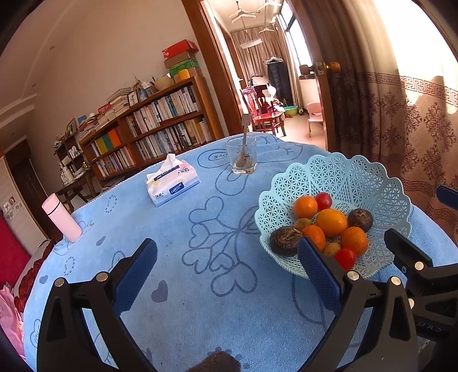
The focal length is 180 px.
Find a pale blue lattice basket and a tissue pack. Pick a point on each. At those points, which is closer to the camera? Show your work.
Pale blue lattice basket: pixel (355, 177), depth ≈ 23.0 cm
Tissue pack: pixel (172, 183), depth ≈ 39.8 cm
Compare the depths: 23.0 < 39.8
Answer: pale blue lattice basket
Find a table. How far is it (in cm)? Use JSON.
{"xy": [200, 300], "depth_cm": 19.0}
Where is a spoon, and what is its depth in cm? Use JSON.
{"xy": [244, 159], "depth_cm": 38.9}
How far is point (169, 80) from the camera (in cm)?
109.4
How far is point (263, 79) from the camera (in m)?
4.06
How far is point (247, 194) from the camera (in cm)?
34.1
